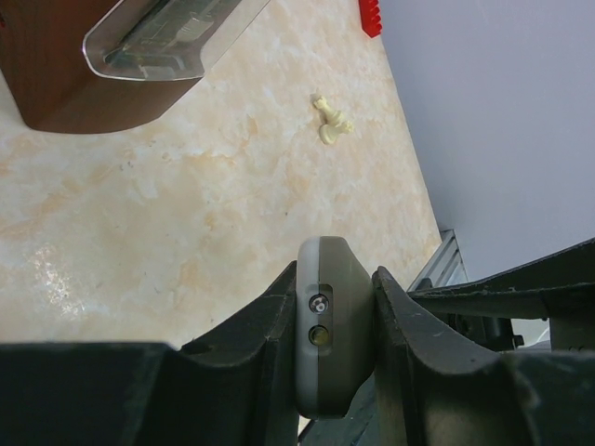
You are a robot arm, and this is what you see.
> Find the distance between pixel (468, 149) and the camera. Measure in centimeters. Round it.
74 centimeters
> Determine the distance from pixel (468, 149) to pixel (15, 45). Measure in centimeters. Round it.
70 centimeters
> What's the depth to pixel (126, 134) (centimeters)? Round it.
29 centimeters
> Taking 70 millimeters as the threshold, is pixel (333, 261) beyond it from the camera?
yes
